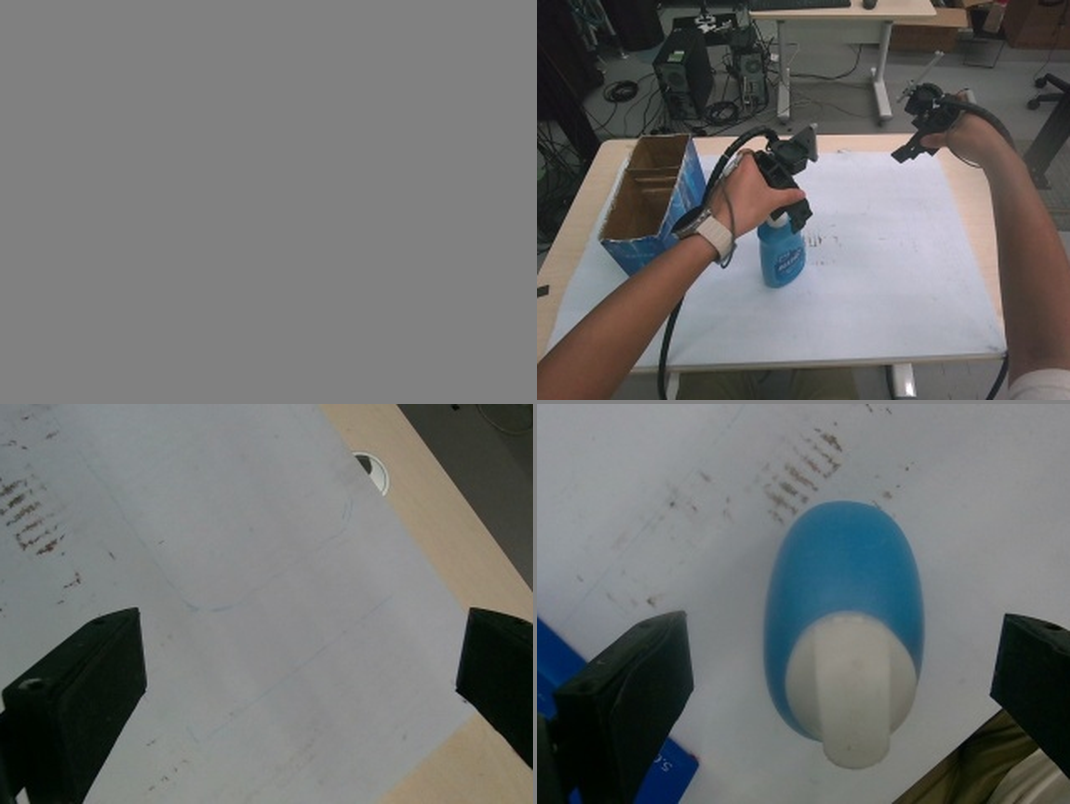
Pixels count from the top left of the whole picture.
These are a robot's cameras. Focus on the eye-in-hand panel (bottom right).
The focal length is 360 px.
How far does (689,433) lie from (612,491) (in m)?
0.072

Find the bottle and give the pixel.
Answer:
[844,629]

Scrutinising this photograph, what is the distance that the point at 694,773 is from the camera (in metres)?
0.289

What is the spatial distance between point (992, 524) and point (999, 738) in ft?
0.970

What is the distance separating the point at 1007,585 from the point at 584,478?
326 mm

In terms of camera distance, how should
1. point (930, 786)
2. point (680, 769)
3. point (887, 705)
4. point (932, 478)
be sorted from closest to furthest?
1. point (887, 705)
2. point (932, 478)
3. point (680, 769)
4. point (930, 786)

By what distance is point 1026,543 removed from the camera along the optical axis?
26.5cm

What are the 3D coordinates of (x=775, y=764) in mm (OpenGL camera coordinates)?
(-23, -134, -300)

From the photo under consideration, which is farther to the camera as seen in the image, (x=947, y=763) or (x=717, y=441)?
(x=947, y=763)

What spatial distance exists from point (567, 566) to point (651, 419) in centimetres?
12.8

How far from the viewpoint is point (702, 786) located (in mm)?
305

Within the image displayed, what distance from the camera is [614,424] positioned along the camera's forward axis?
0.260 metres

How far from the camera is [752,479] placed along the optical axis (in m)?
0.263

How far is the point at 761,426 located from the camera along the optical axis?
25.7 cm

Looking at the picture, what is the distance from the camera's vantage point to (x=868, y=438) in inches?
10.09

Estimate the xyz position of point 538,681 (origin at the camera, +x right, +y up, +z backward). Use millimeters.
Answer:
(-177, -52, -240)

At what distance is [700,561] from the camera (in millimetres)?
274

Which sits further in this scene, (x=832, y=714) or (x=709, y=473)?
(x=709, y=473)
